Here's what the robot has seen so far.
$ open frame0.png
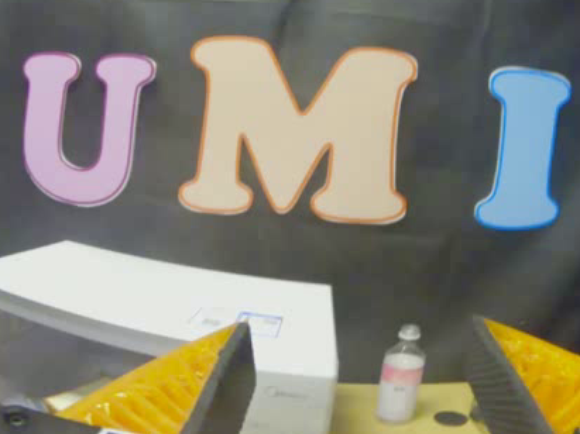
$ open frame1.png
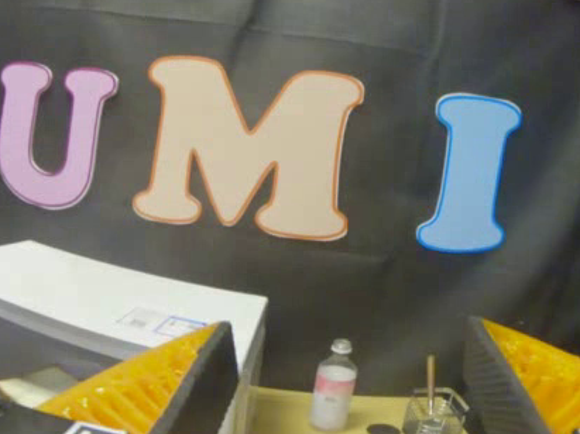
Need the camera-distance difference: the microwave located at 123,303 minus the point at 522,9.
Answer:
around -0.137m
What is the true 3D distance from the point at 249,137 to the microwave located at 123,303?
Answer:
around 0.373m
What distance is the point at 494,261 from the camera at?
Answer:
around 0.748m
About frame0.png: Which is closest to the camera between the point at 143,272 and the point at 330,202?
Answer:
the point at 143,272
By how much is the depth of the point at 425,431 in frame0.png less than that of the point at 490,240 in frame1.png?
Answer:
0.111m
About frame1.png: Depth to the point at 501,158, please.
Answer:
around 0.719m
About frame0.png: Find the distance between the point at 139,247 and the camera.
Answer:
around 0.755m
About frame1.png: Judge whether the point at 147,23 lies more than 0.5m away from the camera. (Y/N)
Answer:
Y
